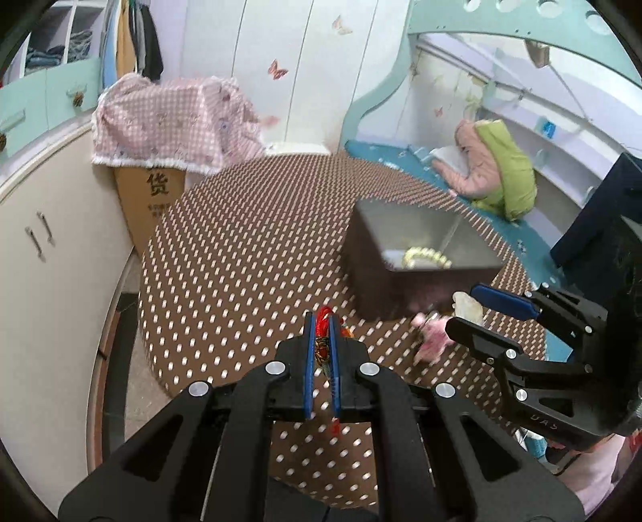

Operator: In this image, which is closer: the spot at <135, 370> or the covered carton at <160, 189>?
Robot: The spot at <135, 370>.
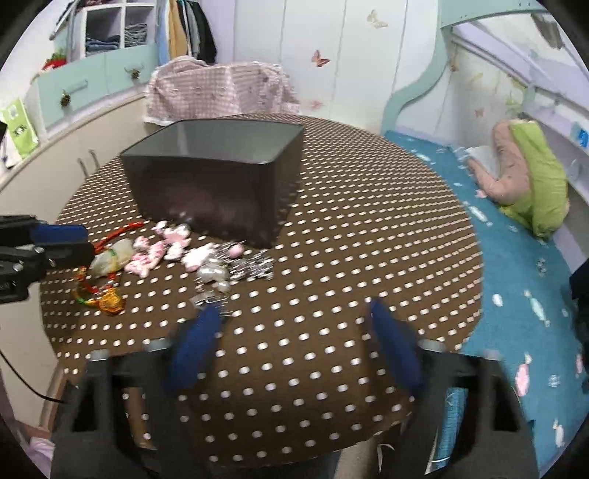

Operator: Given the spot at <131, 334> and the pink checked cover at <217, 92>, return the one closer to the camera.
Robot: The spot at <131, 334>.
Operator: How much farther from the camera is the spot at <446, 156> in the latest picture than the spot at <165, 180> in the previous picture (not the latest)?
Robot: 35.4 cm.
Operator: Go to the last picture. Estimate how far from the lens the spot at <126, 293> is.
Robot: 12.7 cm.
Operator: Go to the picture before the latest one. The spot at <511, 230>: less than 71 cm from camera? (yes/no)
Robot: No.
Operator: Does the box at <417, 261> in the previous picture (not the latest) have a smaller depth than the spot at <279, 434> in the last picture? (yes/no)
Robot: No.
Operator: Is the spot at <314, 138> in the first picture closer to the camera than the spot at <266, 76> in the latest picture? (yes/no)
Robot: No.
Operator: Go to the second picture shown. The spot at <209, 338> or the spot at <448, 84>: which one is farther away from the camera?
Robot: The spot at <448, 84>.
